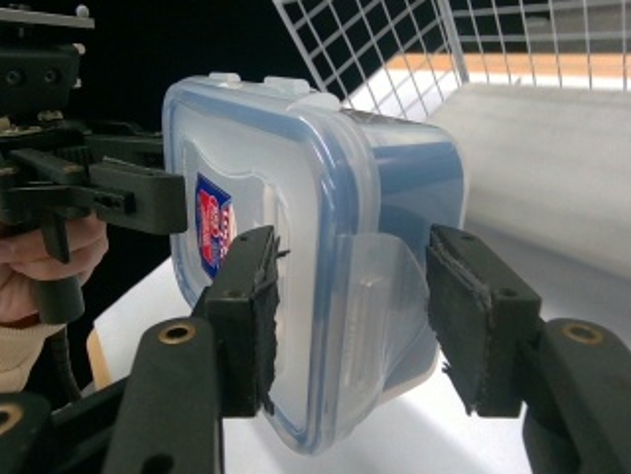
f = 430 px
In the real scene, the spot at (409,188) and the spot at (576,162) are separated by 0.269 m, point to point.
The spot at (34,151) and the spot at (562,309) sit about 0.294 m from each other.
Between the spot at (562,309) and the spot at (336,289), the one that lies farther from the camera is the spot at (562,309).
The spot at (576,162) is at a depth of 0.303 m.
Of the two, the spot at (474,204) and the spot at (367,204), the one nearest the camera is the spot at (367,204).
